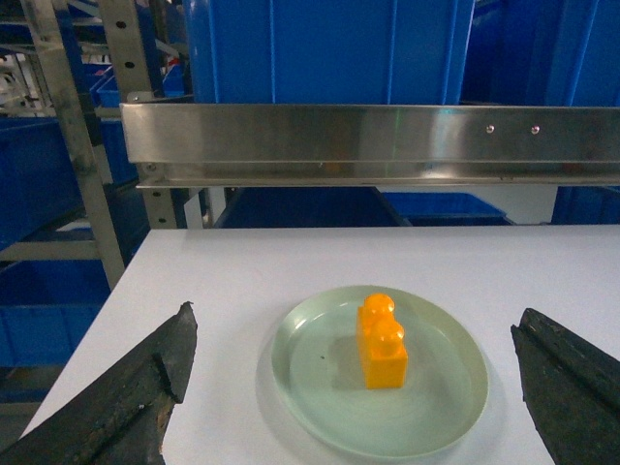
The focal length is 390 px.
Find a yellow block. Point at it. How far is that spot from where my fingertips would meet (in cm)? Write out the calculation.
Where the fingertips would meet: at (351, 329), depth ~ 10.0 cm
Yellow block: at (381, 341), depth ~ 29.9 cm
Ahead = object depth - fingertip depth = 29.9 - 10.0 = 19.9 cm
Right of the fingertips ~ 4.0 cm
Down from the fingertips ~ 5.4 cm
Distance = sqrt(ahead**2 + right**2 + down**2) = sqrt(19.9**2 + 4.0**2 + 5.4**2) = 21.0 cm
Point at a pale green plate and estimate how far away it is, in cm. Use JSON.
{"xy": [310, 383], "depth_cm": 32.3}
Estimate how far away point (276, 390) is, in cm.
31.9
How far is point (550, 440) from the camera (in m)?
0.09
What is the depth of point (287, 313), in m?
0.40
